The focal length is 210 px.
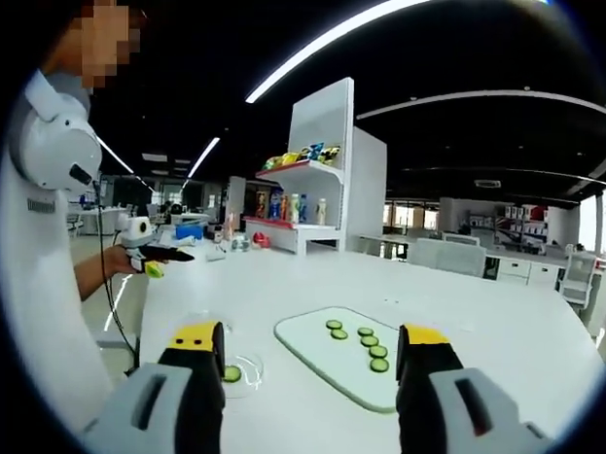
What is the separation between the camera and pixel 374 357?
10.49 inches

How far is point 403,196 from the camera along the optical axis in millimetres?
5805

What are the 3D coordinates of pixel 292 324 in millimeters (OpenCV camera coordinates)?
(-23, 194, 377)

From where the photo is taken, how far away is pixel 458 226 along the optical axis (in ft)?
16.020

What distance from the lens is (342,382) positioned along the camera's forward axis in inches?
8.41

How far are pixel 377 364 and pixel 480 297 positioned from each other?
0.537 meters

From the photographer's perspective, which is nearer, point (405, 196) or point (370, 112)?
point (370, 112)

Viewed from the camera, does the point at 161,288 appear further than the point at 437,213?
No

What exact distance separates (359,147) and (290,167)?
87.64 inches

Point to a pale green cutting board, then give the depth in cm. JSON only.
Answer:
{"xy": [320, 366], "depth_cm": 25.1}

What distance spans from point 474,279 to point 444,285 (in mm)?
258

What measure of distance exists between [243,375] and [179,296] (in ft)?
1.032

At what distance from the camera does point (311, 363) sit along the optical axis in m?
0.259

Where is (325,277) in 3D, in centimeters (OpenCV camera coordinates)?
(8.2, 18.6, 73.7)

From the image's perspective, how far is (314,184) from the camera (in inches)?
56.95

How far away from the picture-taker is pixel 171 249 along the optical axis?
1.345 feet

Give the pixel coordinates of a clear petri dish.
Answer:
(249,367)

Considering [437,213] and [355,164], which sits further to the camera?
[437,213]

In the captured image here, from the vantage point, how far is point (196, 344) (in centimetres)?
7.2
